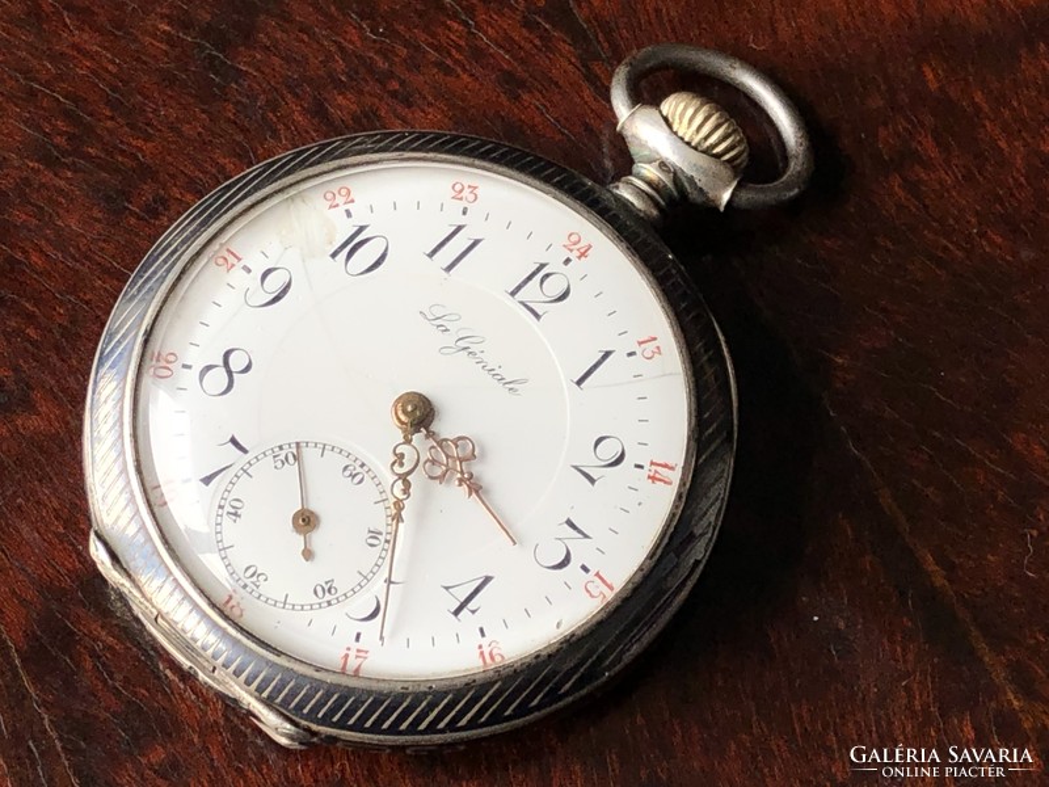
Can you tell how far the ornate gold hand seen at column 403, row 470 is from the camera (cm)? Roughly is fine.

About 14cm from the camera.

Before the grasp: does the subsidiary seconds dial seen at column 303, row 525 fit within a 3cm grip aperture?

yes

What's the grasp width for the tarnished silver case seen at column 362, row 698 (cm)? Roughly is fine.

roughly 5cm

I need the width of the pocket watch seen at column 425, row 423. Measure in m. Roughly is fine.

About 0.05m across.

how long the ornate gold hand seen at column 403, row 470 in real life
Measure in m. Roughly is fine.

Roughly 0.02m.

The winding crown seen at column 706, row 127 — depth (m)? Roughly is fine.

It's 0.15m away.

